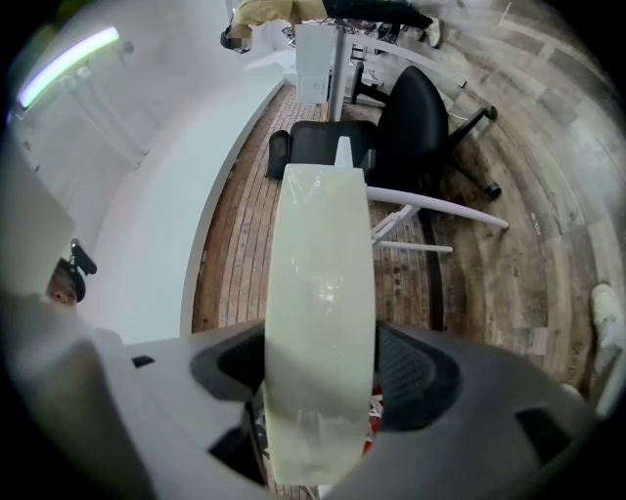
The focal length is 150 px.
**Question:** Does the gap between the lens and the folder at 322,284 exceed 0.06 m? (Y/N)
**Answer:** Y.

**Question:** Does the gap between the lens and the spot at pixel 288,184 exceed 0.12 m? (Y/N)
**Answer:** N.

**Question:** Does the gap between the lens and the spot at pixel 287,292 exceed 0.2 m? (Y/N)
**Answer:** N.

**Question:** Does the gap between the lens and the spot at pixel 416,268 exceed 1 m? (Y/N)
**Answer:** N.

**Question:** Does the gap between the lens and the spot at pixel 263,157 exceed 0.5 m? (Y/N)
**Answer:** Y.

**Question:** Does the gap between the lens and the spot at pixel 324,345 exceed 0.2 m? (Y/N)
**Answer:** N.

